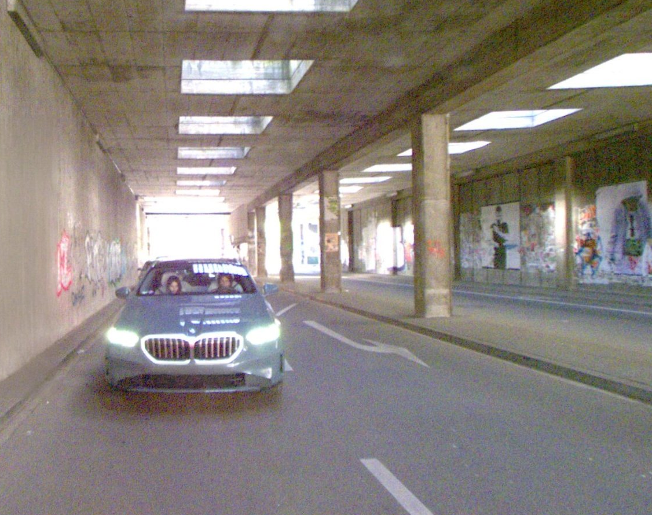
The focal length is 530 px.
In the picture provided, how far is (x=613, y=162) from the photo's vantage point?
749 inches

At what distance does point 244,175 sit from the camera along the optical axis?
72.3 ft

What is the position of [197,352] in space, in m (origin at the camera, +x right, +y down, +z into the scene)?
(-1.22, 0.89, 4.77)

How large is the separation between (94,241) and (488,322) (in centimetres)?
950

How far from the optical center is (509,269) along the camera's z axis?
78.8 feet

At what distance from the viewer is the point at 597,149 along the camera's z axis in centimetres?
1935

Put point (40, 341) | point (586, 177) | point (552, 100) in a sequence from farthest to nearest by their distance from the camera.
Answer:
point (586, 177)
point (552, 100)
point (40, 341)

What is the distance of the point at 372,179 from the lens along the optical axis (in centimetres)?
2781

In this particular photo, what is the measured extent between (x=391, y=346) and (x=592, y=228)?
1283cm

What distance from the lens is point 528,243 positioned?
22924 millimetres

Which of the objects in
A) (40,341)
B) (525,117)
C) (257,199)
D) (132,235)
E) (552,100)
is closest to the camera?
(40,341)

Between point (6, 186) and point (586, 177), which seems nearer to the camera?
point (6, 186)

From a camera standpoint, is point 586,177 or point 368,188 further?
point 368,188

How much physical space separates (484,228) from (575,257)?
538 centimetres

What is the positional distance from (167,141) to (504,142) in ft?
34.8

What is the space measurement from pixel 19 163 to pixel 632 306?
1584 cm

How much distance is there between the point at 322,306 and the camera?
52.3 feet

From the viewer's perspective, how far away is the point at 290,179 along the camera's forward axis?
74.8ft

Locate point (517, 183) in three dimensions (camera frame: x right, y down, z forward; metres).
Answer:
(6.88, -2.87, 23.41)

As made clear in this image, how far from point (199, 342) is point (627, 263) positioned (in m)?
16.7

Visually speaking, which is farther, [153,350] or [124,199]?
[124,199]

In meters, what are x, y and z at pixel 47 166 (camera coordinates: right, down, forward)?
(-4.67, -1.54, 7.98)

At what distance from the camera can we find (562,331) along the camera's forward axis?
11.7m
